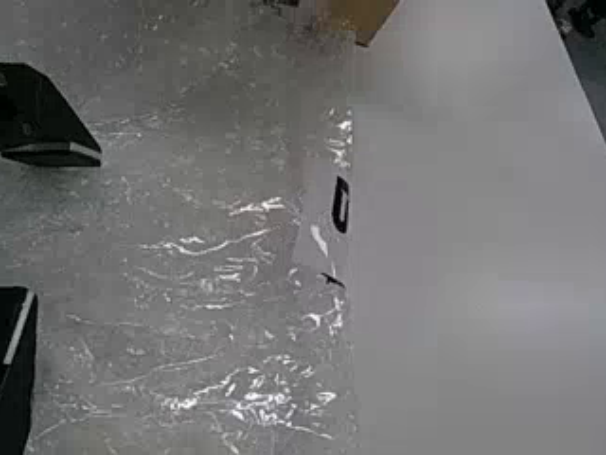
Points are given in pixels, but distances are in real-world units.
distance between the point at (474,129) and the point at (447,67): 0.06 meters
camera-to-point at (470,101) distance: 0.33 meters
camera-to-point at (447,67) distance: 0.34 meters
